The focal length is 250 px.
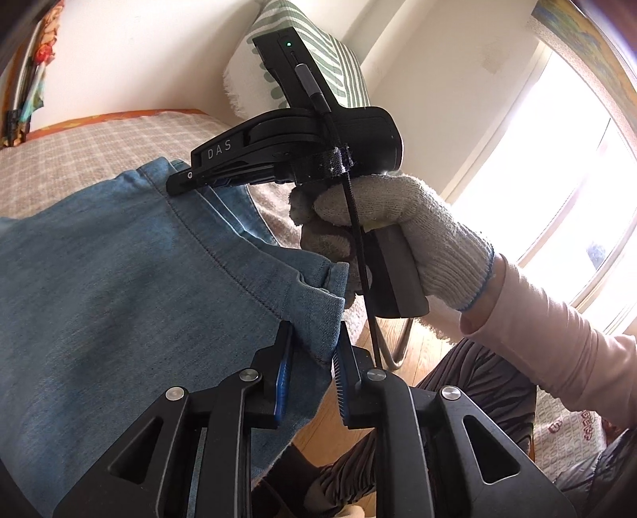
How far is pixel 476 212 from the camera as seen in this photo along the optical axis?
1.397m

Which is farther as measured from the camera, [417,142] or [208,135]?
[417,142]

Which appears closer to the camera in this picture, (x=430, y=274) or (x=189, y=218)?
(x=430, y=274)

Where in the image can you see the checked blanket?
(79,159)

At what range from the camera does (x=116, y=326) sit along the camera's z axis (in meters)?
0.104

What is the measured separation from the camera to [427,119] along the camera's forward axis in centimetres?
102.4

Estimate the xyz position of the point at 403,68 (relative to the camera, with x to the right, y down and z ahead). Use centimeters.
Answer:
(44.8, -98.0, 86.1)

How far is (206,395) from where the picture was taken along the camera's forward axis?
6.6 cm

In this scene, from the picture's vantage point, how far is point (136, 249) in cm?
13.5

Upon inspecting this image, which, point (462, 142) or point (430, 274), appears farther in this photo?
point (462, 142)

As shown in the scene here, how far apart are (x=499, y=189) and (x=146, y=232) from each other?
1820 mm

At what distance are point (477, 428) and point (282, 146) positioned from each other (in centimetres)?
12.9

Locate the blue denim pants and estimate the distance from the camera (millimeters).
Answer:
(119, 279), 119 millimeters

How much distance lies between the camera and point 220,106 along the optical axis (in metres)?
0.593

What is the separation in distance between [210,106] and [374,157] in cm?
70.6

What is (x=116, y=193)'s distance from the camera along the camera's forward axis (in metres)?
0.142

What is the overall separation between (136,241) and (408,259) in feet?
0.592

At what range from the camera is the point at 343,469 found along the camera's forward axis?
261mm

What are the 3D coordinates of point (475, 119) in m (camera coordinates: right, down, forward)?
(0.898, -0.808, 0.951)
